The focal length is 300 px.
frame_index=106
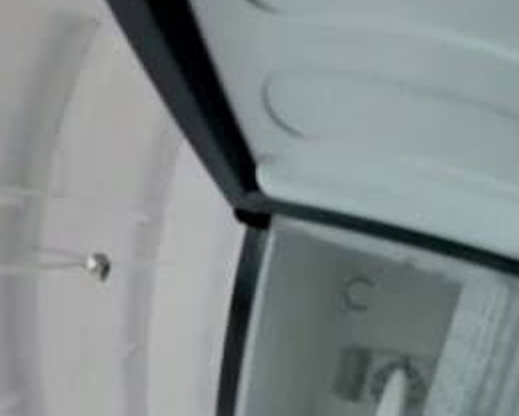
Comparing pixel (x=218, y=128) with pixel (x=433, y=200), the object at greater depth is pixel (x=218, y=128).
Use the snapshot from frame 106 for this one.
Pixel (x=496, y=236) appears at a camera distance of 0.116m.
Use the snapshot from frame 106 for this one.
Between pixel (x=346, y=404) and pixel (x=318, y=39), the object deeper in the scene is pixel (x=346, y=404).
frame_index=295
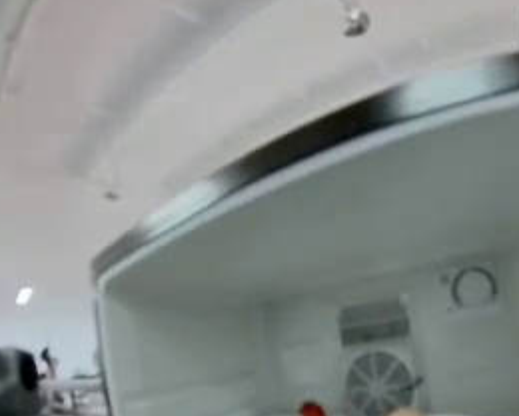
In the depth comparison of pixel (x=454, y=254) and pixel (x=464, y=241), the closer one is pixel (x=464, y=241).
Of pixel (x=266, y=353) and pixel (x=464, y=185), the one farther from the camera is pixel (x=266, y=353).
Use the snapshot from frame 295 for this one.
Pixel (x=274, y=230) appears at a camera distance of 0.210m.
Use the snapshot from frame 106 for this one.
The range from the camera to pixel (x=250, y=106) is 0.152m.
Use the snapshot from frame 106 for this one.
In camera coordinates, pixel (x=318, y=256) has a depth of 0.330m.
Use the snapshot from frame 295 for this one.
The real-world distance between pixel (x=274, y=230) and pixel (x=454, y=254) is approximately 0.181m.
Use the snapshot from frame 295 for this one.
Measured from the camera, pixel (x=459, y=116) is 0.110m away.
